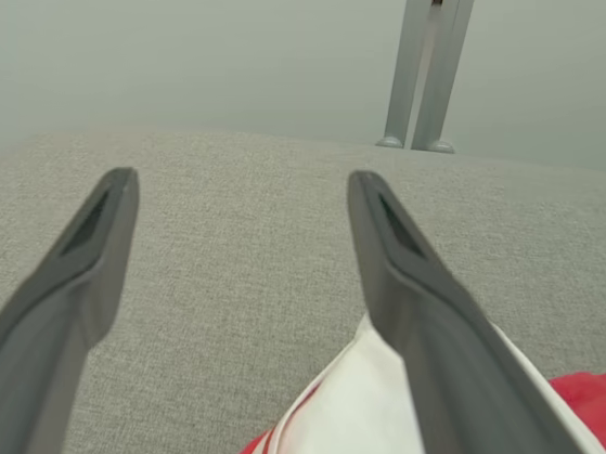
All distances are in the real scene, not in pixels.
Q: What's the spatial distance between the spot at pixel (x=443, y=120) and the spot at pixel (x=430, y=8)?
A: 16.4 cm.
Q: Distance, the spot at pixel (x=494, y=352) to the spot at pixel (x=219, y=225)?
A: 29.9 cm.
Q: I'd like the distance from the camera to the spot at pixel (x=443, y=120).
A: 78.0 cm.
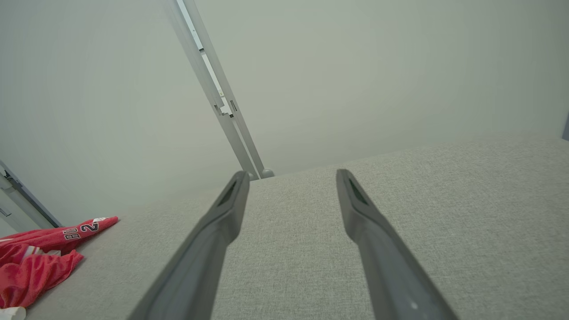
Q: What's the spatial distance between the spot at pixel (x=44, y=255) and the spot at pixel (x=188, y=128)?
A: 48.3 cm.
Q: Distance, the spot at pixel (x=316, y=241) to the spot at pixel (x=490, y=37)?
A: 67.1 cm.
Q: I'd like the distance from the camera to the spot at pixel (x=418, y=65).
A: 57.6 cm.
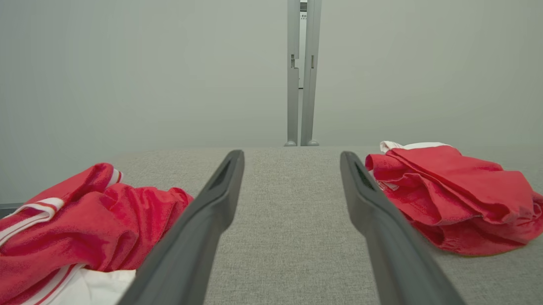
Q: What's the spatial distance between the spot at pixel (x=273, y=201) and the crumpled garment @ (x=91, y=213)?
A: 18.7 cm.
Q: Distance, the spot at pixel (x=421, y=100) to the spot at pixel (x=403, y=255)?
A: 80.1 cm.
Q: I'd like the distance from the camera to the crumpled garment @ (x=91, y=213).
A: 20.6 cm.
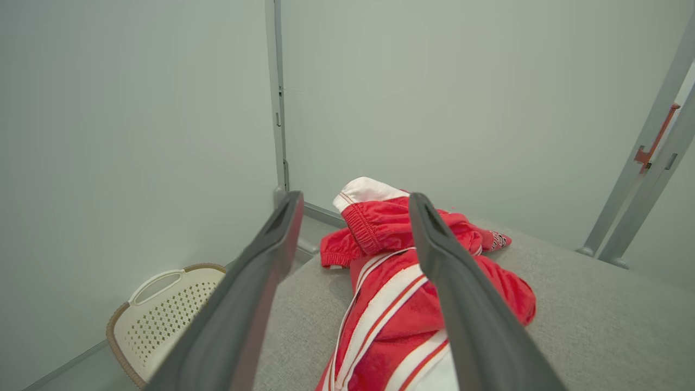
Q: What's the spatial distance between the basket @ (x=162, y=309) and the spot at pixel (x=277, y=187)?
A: 41.6 cm.
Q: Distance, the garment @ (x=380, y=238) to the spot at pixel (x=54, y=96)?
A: 49.8 cm.
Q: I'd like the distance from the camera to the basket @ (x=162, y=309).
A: 58.1 cm.
